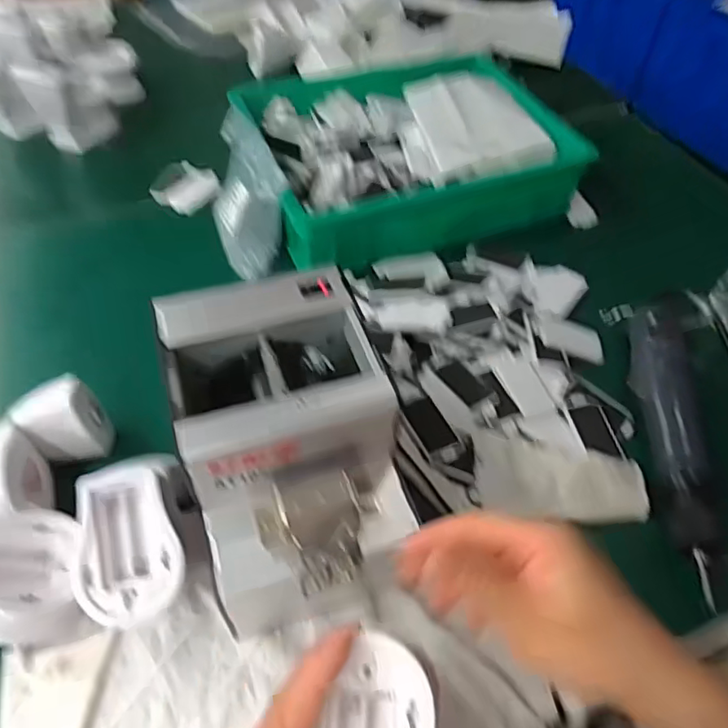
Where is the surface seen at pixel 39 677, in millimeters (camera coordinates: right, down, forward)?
(-202, 195, 363)

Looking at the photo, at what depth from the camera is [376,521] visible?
1.158ft

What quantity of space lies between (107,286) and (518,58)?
2.104 feet

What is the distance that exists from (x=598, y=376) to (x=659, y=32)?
5.471 feet

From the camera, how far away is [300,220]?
0.551 meters

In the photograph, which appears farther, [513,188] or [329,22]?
[329,22]

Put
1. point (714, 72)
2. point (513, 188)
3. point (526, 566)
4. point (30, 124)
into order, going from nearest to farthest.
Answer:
1. point (526, 566)
2. point (513, 188)
3. point (30, 124)
4. point (714, 72)

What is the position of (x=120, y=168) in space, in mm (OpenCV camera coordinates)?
(-288, -231, 690)

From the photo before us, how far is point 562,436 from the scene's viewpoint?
1.558 ft

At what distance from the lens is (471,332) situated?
52.5 cm

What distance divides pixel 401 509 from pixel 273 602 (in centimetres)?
11.4

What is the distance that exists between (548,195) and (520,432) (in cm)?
29.3

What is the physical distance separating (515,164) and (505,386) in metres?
0.285

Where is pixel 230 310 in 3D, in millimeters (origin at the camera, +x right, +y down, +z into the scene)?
(-85, -34, 374)

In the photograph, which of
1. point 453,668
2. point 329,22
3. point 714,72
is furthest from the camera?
point 714,72

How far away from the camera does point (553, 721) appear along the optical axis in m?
0.365

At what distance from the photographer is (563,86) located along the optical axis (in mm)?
840

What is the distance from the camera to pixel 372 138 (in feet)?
2.225

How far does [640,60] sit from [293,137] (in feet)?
5.326

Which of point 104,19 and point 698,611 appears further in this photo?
point 104,19

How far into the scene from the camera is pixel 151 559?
359 millimetres

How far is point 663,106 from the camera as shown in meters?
1.836
